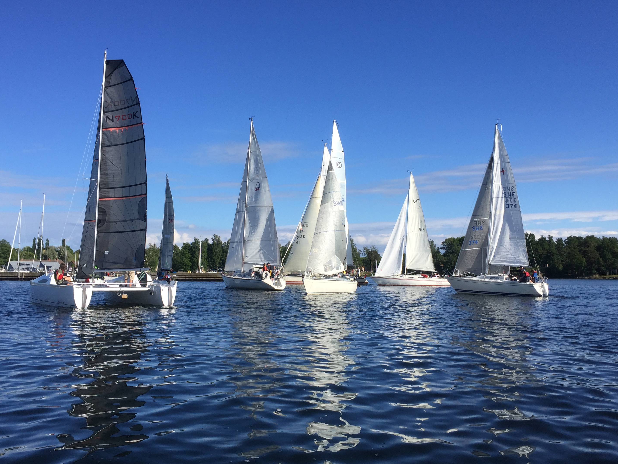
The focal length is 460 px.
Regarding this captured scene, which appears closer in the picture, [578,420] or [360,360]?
[578,420]

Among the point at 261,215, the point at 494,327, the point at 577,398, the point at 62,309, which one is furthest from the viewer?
the point at 261,215

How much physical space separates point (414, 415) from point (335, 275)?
3438cm

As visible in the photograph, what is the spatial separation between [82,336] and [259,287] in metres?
29.9

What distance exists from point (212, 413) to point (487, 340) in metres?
11.3

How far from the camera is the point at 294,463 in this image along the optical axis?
18.1 feet

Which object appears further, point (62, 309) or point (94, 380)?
point (62, 309)

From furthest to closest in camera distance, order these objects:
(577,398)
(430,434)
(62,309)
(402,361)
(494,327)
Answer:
(62,309) → (494,327) → (402,361) → (577,398) → (430,434)

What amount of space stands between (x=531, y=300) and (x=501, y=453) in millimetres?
33655

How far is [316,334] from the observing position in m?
16.7

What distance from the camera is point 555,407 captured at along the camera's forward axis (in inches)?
323

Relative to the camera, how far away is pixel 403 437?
648cm

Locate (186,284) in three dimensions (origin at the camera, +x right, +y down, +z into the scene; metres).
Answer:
(-19.30, 8.21, 71.40)

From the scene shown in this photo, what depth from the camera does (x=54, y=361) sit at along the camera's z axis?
11070 mm

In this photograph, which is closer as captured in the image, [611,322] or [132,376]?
[132,376]

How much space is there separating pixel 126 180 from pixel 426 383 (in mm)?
20178

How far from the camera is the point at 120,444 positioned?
597 cm

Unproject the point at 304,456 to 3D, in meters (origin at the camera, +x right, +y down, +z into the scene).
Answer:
(-0.06, 2.81, 5.71)

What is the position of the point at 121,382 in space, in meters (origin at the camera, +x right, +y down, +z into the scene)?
(-3.80, 3.06, 9.18)

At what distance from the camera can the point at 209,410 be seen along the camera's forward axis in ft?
24.8

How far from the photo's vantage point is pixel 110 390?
8566 millimetres

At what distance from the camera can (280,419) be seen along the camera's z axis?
716 cm

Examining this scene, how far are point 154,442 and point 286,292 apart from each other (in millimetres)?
39964
